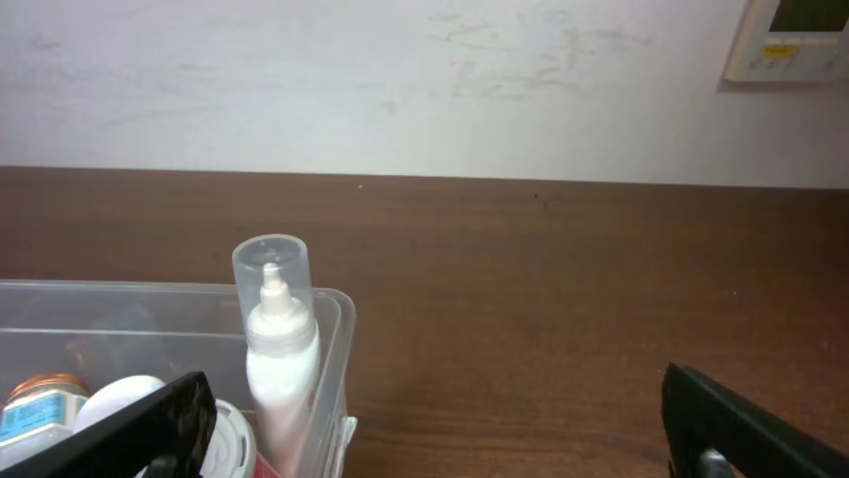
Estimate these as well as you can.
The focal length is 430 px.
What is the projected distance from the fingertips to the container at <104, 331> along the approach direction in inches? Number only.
5.2
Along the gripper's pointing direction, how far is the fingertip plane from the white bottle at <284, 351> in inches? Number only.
3.0
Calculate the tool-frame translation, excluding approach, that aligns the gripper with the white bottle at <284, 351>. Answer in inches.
left by 2.3 / down by 2.0
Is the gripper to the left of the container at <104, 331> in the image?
nope
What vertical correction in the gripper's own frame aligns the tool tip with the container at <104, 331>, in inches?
down by 3.3
